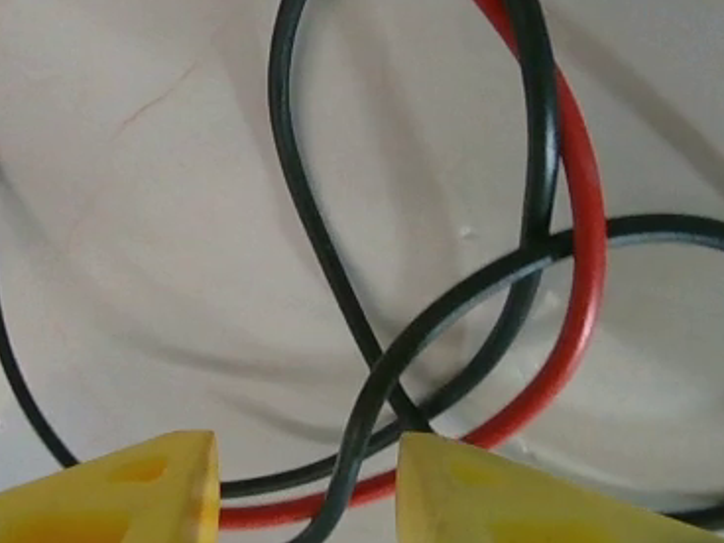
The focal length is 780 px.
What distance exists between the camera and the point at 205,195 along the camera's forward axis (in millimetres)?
136

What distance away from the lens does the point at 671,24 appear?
0.085 m

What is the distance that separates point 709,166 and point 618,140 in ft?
0.033

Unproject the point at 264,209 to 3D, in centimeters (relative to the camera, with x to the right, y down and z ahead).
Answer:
(-1.7, -1.1, 13.0)

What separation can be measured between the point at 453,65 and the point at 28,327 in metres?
0.138

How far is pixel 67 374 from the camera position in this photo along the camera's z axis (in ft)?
0.620

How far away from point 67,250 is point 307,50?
8.5 centimetres

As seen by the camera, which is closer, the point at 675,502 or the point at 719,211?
the point at 719,211

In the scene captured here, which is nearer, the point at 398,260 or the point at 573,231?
the point at 573,231

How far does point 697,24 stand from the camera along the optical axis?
0.084 metres

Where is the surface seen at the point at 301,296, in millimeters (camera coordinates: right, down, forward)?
(-10, 4, 134)

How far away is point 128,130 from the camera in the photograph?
0.457 ft

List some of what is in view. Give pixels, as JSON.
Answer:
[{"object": "black cable", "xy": [276, 95]}]

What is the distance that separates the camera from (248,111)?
0.122 m

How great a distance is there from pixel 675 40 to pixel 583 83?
11 mm

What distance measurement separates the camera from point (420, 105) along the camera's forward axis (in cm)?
10.6

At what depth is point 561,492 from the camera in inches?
3.10
